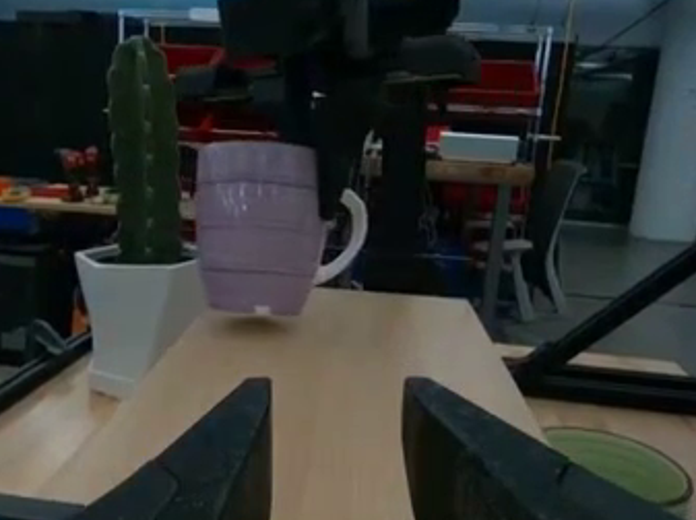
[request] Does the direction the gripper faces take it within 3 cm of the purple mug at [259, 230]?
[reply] no
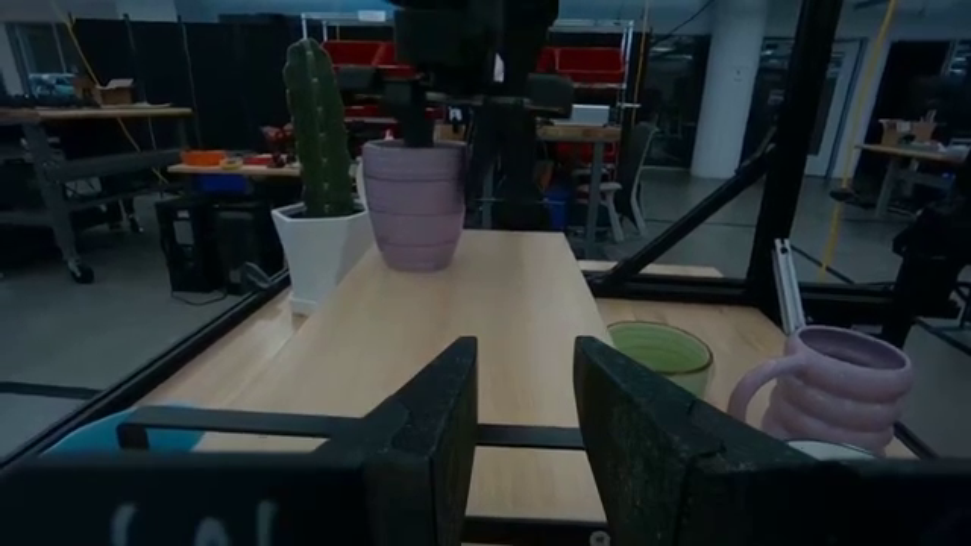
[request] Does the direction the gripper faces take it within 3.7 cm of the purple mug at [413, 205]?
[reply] no
